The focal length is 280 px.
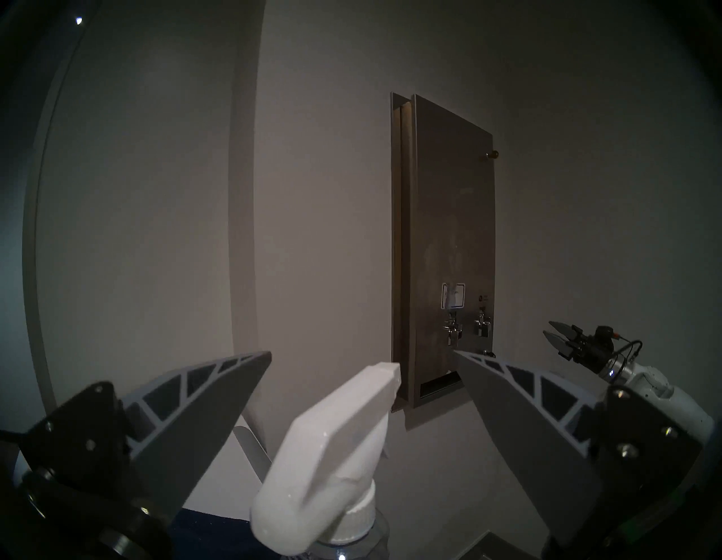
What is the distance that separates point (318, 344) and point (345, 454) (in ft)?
1.345

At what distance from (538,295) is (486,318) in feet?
1.058

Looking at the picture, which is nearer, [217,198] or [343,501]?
[343,501]

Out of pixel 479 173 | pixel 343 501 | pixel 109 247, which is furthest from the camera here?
pixel 479 173

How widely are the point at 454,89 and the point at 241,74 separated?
0.547 meters

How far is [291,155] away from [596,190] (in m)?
0.869

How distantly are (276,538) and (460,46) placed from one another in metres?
1.057

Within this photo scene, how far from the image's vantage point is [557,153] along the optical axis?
2.616 feet

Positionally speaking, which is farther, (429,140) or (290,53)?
(429,140)

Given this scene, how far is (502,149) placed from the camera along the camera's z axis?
0.838m

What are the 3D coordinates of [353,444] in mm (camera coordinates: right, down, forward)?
(-2, 62, 100)

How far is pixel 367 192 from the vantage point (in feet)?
1.770

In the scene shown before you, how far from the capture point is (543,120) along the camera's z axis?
2.678ft

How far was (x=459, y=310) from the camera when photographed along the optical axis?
64.1 cm

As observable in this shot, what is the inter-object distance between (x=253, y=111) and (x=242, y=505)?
0.594 m

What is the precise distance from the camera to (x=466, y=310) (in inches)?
25.82

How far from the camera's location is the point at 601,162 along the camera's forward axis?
0.688 m

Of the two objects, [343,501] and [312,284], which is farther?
[312,284]

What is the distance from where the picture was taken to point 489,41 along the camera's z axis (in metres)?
0.803

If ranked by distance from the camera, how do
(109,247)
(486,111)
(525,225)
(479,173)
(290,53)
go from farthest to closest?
1. (525,225)
2. (486,111)
3. (479,173)
4. (109,247)
5. (290,53)

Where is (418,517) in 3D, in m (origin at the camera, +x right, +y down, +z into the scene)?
(0.167, 0.675, 0.690)

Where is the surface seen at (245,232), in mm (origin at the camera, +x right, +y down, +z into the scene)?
(-201, -86, 469)

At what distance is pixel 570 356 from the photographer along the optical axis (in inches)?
22.99
